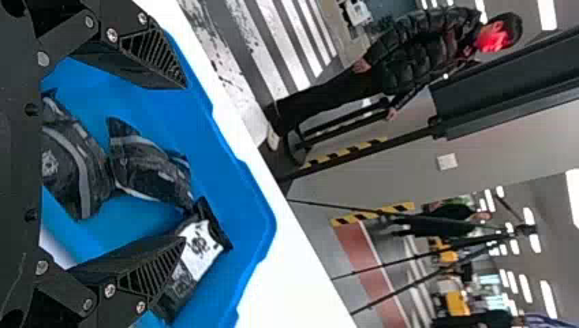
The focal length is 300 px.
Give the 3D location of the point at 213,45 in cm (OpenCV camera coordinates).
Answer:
(-52.0, -80.1, 201.3)

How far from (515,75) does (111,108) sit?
1.72 meters

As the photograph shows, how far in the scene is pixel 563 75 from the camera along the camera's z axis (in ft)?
4.36

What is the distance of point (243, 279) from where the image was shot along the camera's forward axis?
0.37 metres

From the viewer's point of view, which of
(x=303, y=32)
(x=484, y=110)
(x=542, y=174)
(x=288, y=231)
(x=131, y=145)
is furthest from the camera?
(x=303, y=32)

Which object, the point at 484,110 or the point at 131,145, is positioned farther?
the point at 484,110

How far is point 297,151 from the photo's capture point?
2.70m

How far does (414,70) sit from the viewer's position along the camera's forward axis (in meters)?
2.04

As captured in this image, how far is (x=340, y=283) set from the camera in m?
2.77

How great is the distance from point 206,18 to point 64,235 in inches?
84.10

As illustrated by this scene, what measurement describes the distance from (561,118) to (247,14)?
8.457ft

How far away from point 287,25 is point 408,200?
251.5cm

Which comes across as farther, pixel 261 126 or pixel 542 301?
pixel 542 301

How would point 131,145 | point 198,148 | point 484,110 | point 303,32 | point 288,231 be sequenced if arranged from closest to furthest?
point 131,145
point 198,148
point 288,231
point 484,110
point 303,32

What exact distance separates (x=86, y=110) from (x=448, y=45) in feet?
7.08

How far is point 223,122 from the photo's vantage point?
1.788 ft

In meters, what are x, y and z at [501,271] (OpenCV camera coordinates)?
(5.051, 2.586, 6.973)

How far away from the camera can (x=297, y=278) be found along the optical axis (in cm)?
60.6

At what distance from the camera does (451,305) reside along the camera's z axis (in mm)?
7021

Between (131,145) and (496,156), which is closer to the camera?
(131,145)

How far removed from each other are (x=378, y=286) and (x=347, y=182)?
181.9cm

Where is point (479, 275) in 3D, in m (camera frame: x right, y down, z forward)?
(4.617, 2.735, 7.111)

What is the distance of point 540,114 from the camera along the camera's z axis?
6.716 feet
